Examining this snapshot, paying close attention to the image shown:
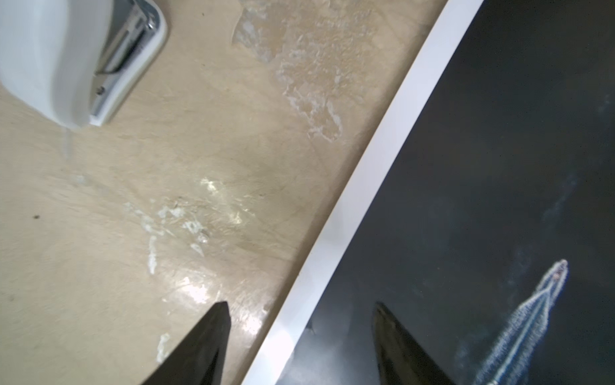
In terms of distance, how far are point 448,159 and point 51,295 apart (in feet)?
0.722

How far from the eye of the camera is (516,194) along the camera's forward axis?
0.460 feet

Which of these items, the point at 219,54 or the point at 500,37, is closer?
the point at 219,54

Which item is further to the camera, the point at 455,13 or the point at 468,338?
the point at 468,338

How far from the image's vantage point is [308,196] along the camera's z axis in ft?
0.401

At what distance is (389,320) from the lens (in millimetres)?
81

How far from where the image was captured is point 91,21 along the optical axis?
0.069m

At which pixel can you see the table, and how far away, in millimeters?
(130, 167), 107 millimeters

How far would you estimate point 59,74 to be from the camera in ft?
0.237

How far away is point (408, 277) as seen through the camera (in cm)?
13.5

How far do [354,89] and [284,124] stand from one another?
0.137 feet

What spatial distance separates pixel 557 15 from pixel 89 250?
0.282 m

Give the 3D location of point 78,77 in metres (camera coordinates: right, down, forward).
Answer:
(-0.085, -0.040, 0.078)

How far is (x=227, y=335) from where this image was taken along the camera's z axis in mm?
97

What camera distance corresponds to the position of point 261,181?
117mm

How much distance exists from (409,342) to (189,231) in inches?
4.14

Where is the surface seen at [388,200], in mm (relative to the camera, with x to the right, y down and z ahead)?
(46, 4, 129)
